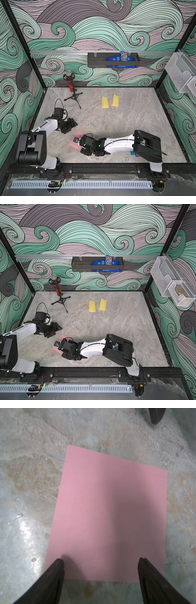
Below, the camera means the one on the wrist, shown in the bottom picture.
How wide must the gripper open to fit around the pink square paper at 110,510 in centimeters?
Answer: 12.2 cm
